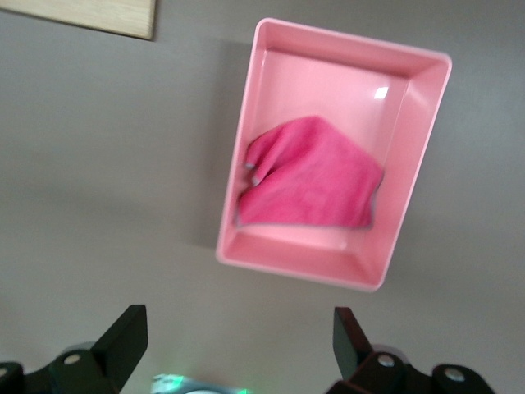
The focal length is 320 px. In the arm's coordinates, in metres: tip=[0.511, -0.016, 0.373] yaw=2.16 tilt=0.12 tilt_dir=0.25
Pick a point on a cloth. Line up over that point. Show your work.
Cloth: at (314, 178)
Spot straight below the gripper: (264, 185)
Offset right in the image ≈ 0.080 m
Offset up in the image ≈ 0.009 m
Image right, in the arm's axes = (cos(yaw), sin(yaw)) = (cos(2.16), sin(2.16)) = (-0.556, 0.831)
Image up, in the arm's axes = (-sin(yaw), cos(yaw)) = (-0.831, -0.556)
Move = offset right × image right + offset up × image up = 0.080 × (-0.556, 0.831) + 0.009 × (-0.831, -0.556) = (-0.052, 0.061) m
New position = tip + move = (0.511, -0.016) + (-0.052, 0.061) = (0.459, 0.045) m
Distance to move = √((-0.052)² + 0.061²) = 0.080 m
Already lined up (within 0.02 m)? 0.080 ≥ 0.02, so no
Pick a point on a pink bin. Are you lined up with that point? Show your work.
Pink bin: at (378, 89)
Spot straight below the gripper: (264, 185)
Offset right in the image ≈ 0.174 m
Offset up in the image ≈ 0.143 m
Image right, in the arm's axes = (cos(yaw), sin(yaw)) = (cos(2.16), sin(2.16)) = (-0.556, 0.831)
Image up, in the arm's axes = (-sin(yaw), cos(yaw)) = (-0.831, -0.556)
Move = offset right × image right + offset up × image up = 0.174 × (-0.556, 0.831) + 0.143 × (-0.831, -0.556) = (-0.216, 0.065) m
New position = tip + move = (0.511, -0.016) + (-0.216, 0.065) = (0.295, 0.049) m
Distance to move = √((-0.216)² + 0.065²) = 0.226 m
Lined up (within 0.02 m)? 0.226 ≥ 0.02, so no
